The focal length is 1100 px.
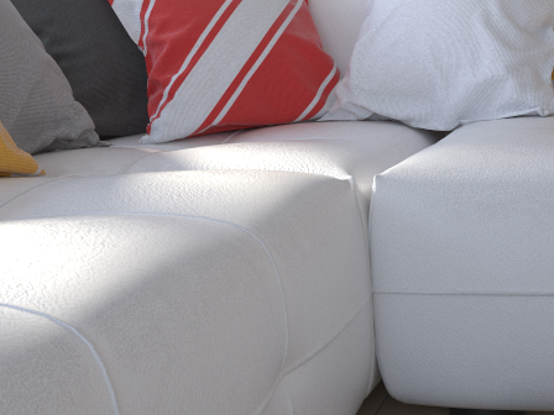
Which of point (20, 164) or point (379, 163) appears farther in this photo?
point (379, 163)

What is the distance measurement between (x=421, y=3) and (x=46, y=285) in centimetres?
148

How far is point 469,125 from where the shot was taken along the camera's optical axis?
2.12 metres

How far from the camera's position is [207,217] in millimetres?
1242

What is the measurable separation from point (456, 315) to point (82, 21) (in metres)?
1.15

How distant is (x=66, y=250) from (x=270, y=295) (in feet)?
0.86

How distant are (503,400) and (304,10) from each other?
113 cm

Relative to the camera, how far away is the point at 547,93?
207cm

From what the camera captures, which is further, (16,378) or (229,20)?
(229,20)

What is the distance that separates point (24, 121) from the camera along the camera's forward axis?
195cm

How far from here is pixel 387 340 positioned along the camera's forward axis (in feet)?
5.40

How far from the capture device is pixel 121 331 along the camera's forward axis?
89 centimetres

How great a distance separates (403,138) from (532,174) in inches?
22.6

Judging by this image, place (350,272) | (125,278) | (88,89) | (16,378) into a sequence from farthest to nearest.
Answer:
(88,89) > (350,272) > (125,278) > (16,378)

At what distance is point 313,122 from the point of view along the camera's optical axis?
7.54 feet

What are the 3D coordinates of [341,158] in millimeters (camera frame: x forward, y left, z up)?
(1729, -102, 78)

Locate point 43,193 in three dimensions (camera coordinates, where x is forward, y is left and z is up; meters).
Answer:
(1.45, 0.31, 0.02)

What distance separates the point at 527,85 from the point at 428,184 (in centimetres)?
57

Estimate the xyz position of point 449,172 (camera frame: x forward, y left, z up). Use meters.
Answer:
(1.61, -0.25, 0.05)

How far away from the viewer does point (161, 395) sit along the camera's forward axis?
3.00ft

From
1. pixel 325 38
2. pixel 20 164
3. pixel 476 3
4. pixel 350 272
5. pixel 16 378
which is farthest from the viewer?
pixel 325 38

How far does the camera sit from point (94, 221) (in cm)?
117

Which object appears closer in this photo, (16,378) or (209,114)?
(16,378)
